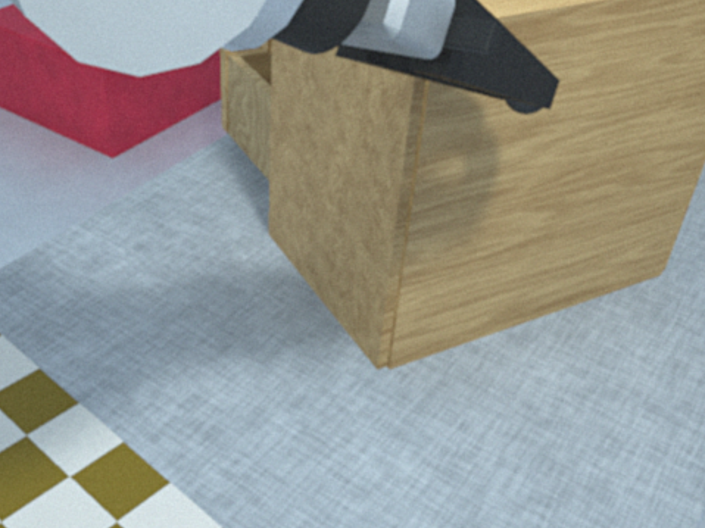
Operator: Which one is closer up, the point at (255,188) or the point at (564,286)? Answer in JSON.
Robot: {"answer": "point at (564,286)"}
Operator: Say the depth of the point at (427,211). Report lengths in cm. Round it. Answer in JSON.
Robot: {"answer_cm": 53}
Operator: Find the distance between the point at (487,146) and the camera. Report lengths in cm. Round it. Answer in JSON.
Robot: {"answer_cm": 53}
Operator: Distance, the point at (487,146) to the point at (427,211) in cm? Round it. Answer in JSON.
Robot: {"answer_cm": 5}
